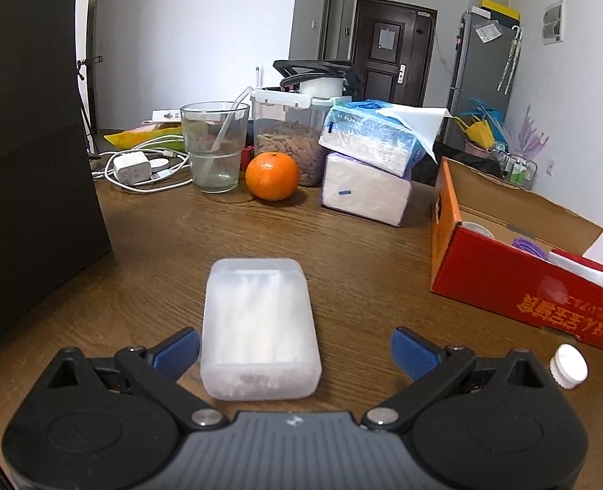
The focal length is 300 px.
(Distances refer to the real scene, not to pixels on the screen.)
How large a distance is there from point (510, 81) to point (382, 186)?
2.87m

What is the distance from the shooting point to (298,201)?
36.6cm

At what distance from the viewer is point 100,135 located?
3.25 metres

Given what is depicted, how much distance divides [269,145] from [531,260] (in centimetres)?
34.0

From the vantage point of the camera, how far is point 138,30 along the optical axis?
2.36m

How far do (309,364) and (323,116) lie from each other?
0.29m

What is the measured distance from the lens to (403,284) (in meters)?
0.26

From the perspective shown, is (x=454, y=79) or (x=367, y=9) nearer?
(x=454, y=79)

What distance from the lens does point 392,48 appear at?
3.58 m

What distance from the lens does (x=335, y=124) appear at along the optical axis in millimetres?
311

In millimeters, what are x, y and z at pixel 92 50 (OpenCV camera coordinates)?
(-2729, -2618, 2607)

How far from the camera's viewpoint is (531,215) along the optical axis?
0.36 meters

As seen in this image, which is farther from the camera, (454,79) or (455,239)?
(454,79)

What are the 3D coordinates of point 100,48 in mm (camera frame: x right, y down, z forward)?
(-2547, -2561, 2581)

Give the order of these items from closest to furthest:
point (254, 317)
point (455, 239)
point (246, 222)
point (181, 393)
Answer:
point (181, 393) < point (254, 317) < point (455, 239) < point (246, 222)

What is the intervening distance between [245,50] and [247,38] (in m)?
0.12

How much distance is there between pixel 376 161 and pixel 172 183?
0.885 feet

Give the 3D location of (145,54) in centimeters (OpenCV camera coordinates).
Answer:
(-170.7, -213.0, 250.4)

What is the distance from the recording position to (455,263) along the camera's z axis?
0.735 ft

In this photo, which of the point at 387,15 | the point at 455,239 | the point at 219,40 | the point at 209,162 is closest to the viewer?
the point at 455,239

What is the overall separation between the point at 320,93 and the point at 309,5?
9.005 feet

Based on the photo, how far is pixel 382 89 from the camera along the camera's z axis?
3.96 metres

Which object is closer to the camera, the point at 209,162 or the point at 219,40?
the point at 209,162
